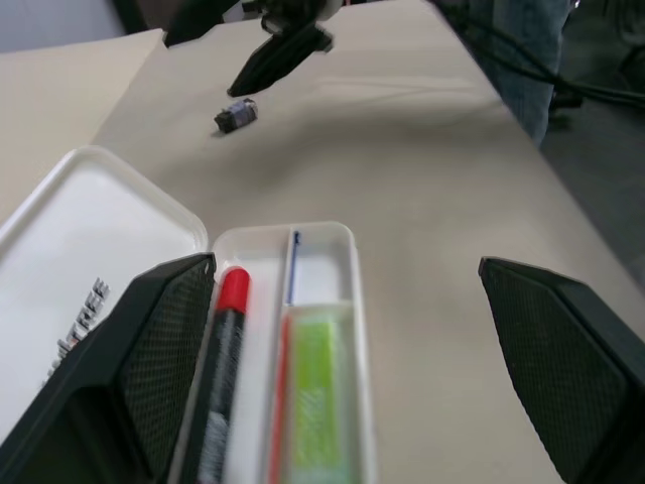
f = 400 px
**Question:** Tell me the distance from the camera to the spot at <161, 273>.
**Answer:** About 8.0 cm.

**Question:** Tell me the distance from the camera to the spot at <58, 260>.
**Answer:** About 15.3 cm.

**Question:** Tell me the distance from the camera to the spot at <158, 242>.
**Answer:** About 19.6 cm.

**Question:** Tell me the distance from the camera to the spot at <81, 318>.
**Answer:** About 14.9 cm.

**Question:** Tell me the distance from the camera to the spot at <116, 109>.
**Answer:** About 44.3 cm.

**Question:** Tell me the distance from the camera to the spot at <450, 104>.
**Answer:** About 35.8 cm.

